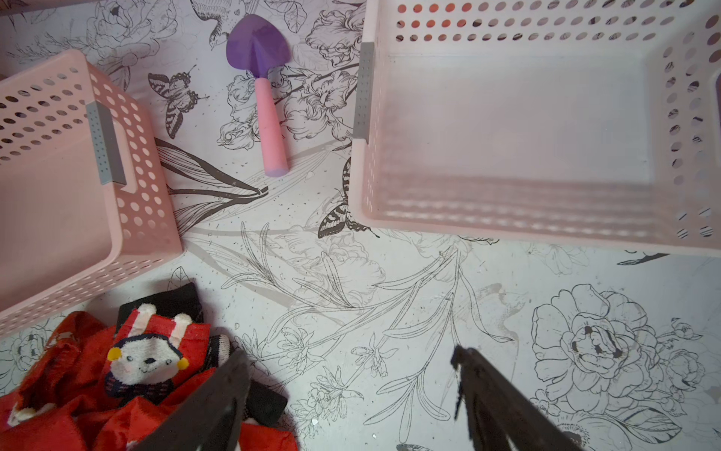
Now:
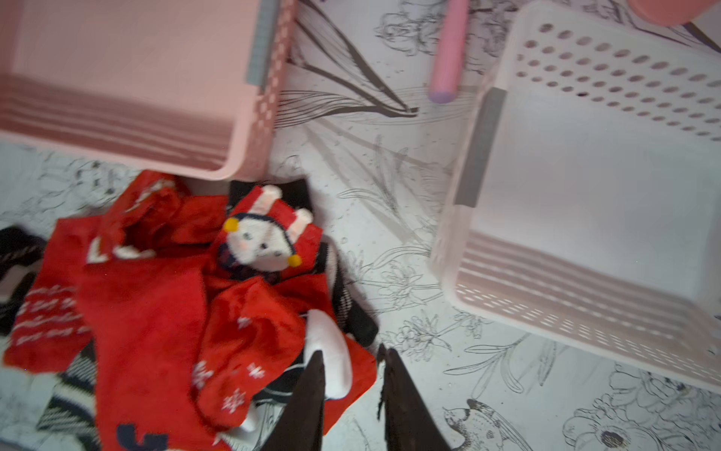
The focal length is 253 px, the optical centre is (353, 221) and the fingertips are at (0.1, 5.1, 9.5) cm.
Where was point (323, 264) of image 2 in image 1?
[217, 357]
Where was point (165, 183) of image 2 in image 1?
[59, 336]
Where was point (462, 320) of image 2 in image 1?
[364, 362]
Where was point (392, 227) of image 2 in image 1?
[275, 297]
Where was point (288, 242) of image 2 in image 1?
[173, 348]
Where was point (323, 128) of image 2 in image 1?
[196, 235]
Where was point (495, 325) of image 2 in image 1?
[398, 356]
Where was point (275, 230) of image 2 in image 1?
[160, 342]
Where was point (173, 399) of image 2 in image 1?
out of view
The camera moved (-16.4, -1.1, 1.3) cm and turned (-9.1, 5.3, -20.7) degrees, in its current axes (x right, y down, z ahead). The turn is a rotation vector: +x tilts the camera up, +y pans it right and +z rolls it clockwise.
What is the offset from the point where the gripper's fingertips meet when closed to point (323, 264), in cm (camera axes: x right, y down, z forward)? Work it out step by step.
Match in image 1: (217, 357)
Lens distortion: small
Without the rotation = (217, 357) rotated by (9.1, -5.3, 20.7) degrees = (161, 257)
Parallax in x = 161 - 323 = -162 px
Pixels from centre = 161 - 353 = -192 px
Depth = (focal length * move right - pixels from centre * move ahead) / parallax = (253 * (-16.4) - (-192) * 1.3) / (-162) = (-4149.2 - (-249.6)) / (-162) = -3899.6 / (-162) = 24.1 cm
Right of the camera ~ -2.9 cm
Down from the camera ~ 3.9 cm
From the fingertips = (right, down, depth) - fingertips = (-2.9, 3.9, 24.1) - (0.1, 5.1, 9.5) = (-3.0, -1.2, 14.6) cm
If I closed now, would that point be between the fingertips? no
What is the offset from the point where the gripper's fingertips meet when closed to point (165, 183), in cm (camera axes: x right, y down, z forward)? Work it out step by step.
Match in image 1: (59, 336)
Lens distortion: small
Without the rotation = (59, 336) rotated by (9.1, -5.3, 20.7) degrees = (-11, 179)
Parallax in x = -11 - 165 = -176 px
Pixels from centre = -11 - 353 = -364 px
Depth = (focal length * move right - pixels from centre * move ahead) / parallax = (253 * (-16.4) - (-364) * 1.3) / (-176) = (-4149.2 - (-473.2)) / (-176) = -3676 / (-176) = 20.9 cm
Right of the camera ~ -15.6 cm
Down from the camera ~ -2.9 cm
From the fingertips = (right, down, depth) - fingertips = (-15.6, -2.9, 20.9) - (0.1, 5.1, 9.5) = (-15.7, -8.0, 11.4) cm
If I closed now, would that point be between the fingertips? no
